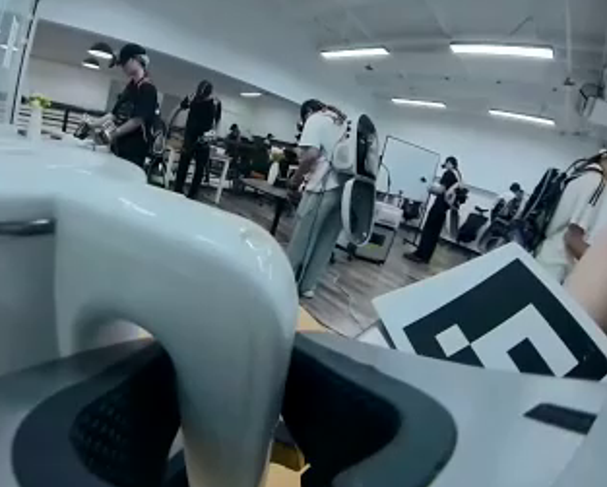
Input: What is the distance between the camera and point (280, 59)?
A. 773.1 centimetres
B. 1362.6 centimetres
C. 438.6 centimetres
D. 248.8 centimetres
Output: C
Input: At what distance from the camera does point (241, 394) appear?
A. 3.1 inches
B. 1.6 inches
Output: A
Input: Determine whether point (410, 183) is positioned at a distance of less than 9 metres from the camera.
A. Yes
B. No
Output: A
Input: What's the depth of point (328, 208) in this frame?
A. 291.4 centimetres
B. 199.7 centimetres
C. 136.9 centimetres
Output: B
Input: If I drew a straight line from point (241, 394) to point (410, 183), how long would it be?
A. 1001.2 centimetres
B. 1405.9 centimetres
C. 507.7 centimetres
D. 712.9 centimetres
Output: C
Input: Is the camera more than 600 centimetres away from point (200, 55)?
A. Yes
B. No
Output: B
